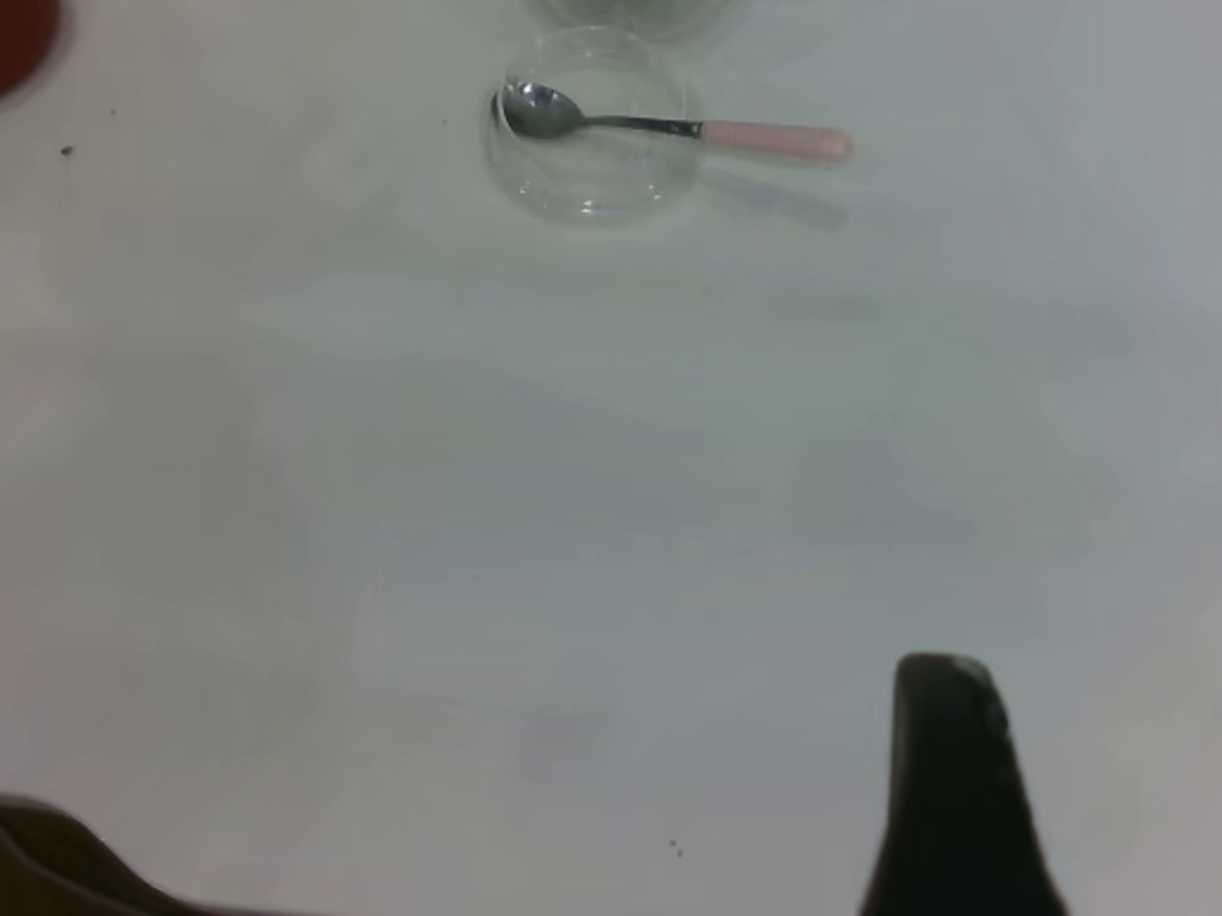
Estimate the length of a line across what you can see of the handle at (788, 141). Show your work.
Actual size: about 6.1 cm
Edges: (699, 136), (850, 146)
Size in pixels = sqrt((850 - 699)^2 + (146 - 136)^2) = 151 px
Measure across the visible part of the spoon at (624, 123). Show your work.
Actual size: about 14.2 cm
Edges: (503, 105), (845, 158)
Size in pixels = sqrt((845 - 503)^2 + (158 - 105)^2) = 346 px
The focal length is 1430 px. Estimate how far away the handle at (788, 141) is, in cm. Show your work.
Distance from the camera = focal length * actual size / size in pixels = 1430 * 6.1 / 151 = 57.8 cm
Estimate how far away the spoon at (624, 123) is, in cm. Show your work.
Distance from the camera = focal length * actual size / size in pixels = 1430 * 14.2 / 346 = 58.7 cm
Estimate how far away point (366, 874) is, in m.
0.446
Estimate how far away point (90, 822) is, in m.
0.450
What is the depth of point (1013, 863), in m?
0.093
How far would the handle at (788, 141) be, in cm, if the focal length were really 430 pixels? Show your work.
Distance from the camera = focal length * actual size / size in pixels = 430 * 6.1 / 151 = 17.4 cm
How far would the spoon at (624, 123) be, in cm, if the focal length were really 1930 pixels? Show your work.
Distance from the camera = focal length * actual size / size in pixels = 1930 * 14.2 / 346 = 79.2 cm
